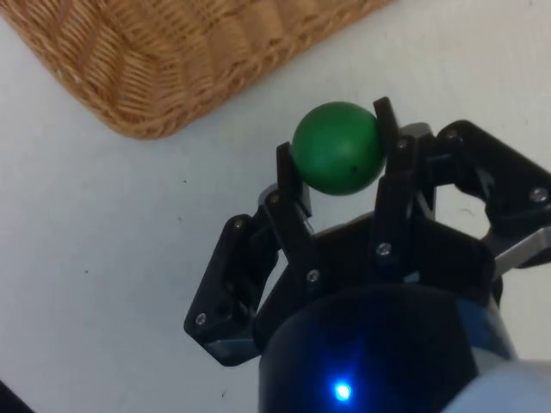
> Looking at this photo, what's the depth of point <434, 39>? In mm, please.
381 mm
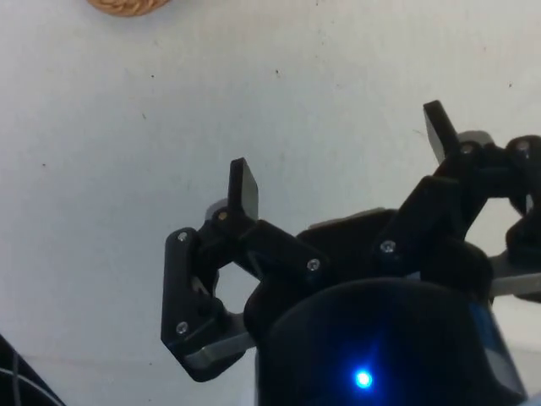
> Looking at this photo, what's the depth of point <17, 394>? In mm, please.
711 mm
